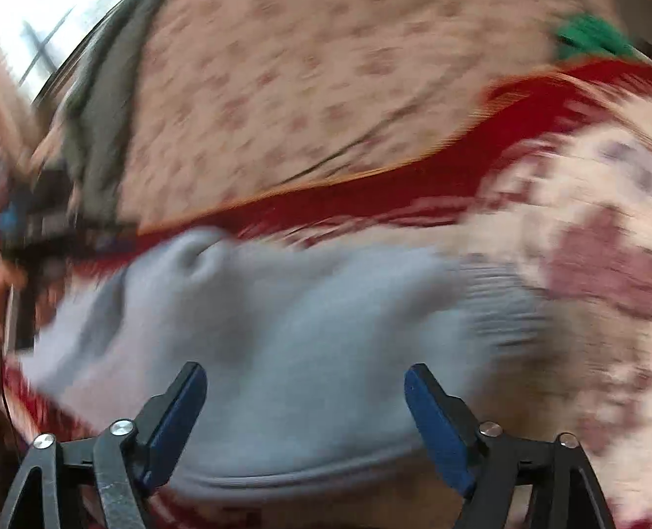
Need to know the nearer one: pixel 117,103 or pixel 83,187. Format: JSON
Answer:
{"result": "pixel 117,103"}
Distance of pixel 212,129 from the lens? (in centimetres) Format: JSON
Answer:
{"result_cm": 47.9}
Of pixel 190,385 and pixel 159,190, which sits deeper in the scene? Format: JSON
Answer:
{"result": "pixel 159,190"}
